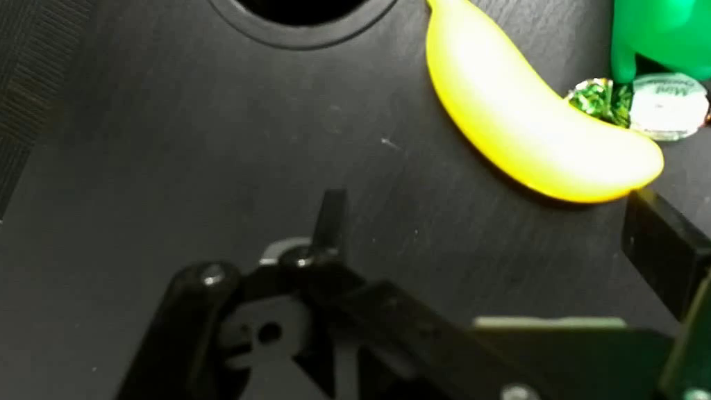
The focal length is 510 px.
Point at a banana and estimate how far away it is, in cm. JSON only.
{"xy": [578, 159], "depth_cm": 16.0}
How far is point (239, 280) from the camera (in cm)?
10.9
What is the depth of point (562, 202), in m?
0.181
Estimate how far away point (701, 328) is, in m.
0.086
